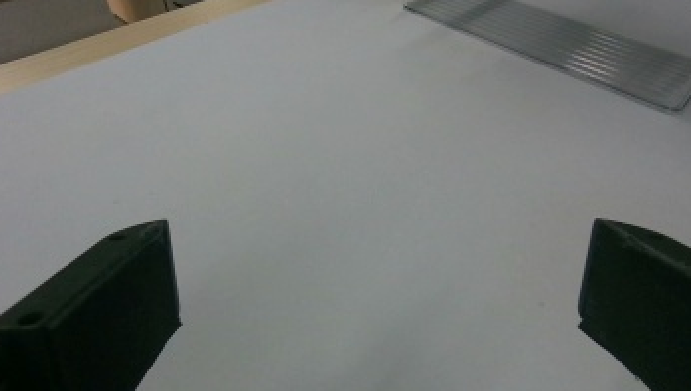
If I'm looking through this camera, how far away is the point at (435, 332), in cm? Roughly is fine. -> The camera is 19 cm from the point at (435, 332).
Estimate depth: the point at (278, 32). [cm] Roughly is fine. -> The camera is 38 cm from the point at (278, 32).
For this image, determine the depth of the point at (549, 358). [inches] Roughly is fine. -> Depth: 7 in.
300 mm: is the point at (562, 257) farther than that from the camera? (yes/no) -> No
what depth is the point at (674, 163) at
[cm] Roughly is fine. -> 27 cm from the camera.
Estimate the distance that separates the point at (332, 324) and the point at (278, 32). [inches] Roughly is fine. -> Estimated: 11 in.
